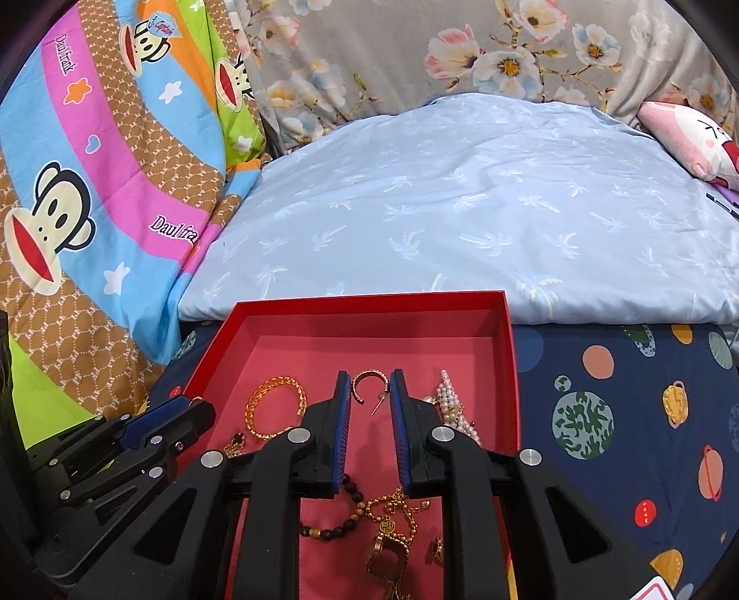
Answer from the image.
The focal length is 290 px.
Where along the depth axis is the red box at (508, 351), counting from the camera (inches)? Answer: Roughly 6.2in
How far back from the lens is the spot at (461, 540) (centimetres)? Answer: Roughly 4.0cm
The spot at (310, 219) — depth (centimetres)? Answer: Roughly 37.3cm
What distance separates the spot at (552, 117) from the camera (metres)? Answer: Roughly 0.526m
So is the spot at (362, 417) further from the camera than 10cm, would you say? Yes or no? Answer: Yes
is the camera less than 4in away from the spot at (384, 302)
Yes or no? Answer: No
